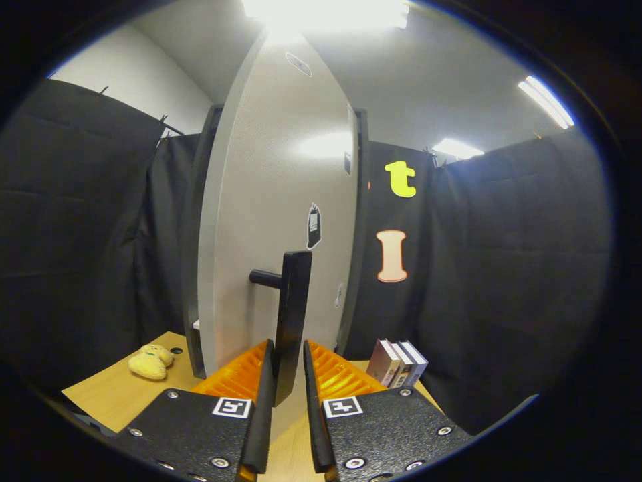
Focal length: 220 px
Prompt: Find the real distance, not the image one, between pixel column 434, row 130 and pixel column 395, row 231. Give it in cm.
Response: About 239.6 cm.

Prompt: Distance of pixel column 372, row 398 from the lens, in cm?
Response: Maybe 6.4 cm.

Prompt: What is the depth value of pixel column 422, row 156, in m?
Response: 1.413 m from the camera.

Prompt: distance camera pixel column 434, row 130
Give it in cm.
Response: 241.6 cm or so.

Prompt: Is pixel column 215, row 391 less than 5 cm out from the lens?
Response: no

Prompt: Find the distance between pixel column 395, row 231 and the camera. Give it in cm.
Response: Pixel column 395, row 231 sits about 125.8 cm away.

